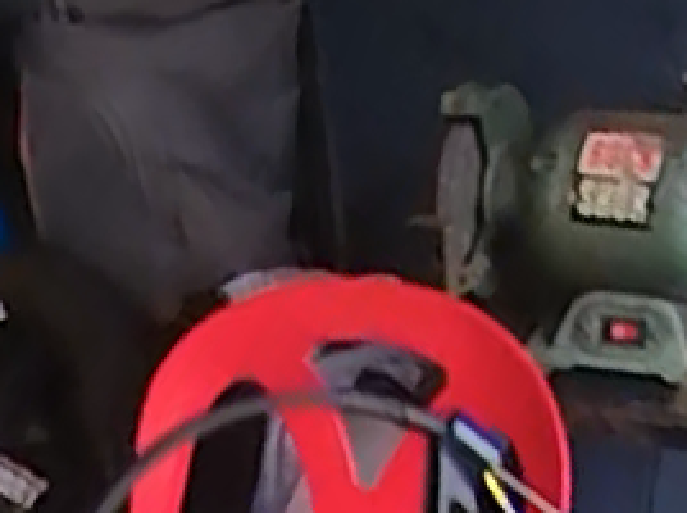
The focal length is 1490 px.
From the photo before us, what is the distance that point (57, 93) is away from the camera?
1503 mm

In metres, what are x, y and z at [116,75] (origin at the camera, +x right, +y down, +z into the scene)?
(-0.216, -0.171, 1.439)

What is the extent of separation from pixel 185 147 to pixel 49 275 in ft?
0.711

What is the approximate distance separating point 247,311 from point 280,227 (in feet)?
0.749

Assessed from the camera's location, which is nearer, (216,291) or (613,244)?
(613,244)

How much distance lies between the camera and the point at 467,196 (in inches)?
45.27

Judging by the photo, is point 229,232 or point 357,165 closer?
point 229,232

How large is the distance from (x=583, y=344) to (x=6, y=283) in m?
0.693

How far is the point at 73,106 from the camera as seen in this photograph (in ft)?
4.858

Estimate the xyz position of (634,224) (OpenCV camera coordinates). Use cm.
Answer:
(21.1, -2.3, 108.1)

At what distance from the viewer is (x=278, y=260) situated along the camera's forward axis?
1.520m

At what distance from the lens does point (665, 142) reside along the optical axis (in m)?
1.052

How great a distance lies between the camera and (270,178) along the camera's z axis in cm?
154.2

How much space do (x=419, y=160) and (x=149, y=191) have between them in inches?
10.95

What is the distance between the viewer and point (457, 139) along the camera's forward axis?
1.143 meters

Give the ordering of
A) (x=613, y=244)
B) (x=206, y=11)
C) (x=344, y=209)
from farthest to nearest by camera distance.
(x=344, y=209) → (x=206, y=11) → (x=613, y=244)

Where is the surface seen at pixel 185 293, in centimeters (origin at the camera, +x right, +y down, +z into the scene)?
(-15.6, 3.7, 147.7)

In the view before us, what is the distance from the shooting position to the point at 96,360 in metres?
1.492

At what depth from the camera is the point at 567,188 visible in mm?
1100

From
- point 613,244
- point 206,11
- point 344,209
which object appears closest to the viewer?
point 613,244

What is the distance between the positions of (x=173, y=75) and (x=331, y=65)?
22.1 cm

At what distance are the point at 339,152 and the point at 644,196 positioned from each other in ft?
1.967
